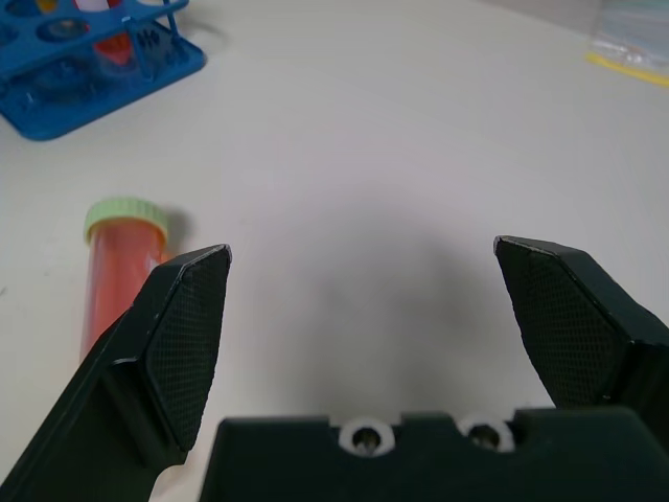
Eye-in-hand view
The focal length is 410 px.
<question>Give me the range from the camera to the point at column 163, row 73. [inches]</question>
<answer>approximately 11.1in</answer>
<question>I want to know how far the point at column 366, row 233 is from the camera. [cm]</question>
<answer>approximately 21.0cm</answer>
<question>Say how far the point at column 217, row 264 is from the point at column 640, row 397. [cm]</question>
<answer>approximately 8.1cm</answer>
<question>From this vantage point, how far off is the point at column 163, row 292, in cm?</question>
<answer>approximately 7.0cm</answer>
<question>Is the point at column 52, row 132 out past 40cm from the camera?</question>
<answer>no</answer>
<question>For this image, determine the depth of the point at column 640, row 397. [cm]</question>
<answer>approximately 6.1cm</answer>
